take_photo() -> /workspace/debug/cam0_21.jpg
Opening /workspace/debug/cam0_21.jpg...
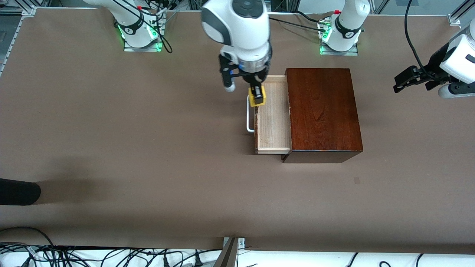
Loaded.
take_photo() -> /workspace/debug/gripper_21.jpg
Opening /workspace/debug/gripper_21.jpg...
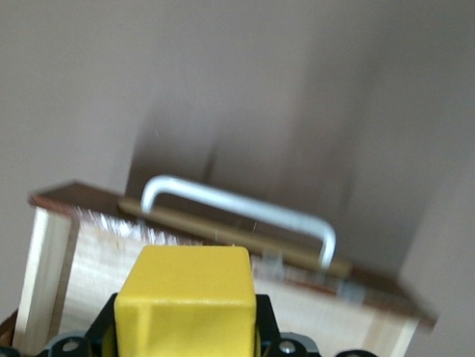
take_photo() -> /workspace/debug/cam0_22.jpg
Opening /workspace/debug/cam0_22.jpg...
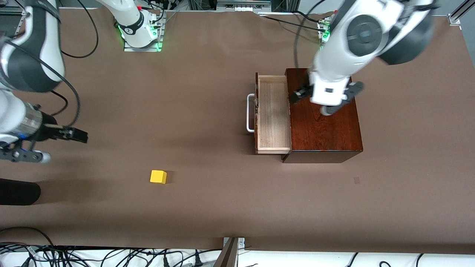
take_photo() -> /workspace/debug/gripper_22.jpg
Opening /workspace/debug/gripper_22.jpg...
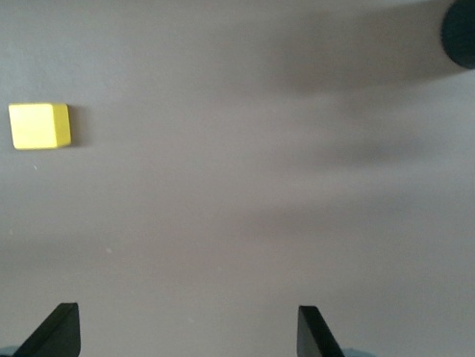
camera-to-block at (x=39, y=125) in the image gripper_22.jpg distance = 40.2 cm
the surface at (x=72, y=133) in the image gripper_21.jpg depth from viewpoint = 45.5 cm
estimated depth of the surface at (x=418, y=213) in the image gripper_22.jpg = 52.4 cm
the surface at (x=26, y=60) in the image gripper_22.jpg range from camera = 43.7 cm
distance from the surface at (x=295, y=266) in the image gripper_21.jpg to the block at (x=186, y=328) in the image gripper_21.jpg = 16.2 cm
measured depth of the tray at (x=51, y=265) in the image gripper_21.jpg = 33.5 cm
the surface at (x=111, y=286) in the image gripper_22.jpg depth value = 50.2 cm
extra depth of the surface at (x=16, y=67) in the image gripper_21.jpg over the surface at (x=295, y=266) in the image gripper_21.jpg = 16.1 cm
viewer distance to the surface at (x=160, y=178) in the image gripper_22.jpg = 48.1 cm
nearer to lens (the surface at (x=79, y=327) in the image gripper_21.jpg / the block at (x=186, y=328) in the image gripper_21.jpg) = the block at (x=186, y=328) in the image gripper_21.jpg
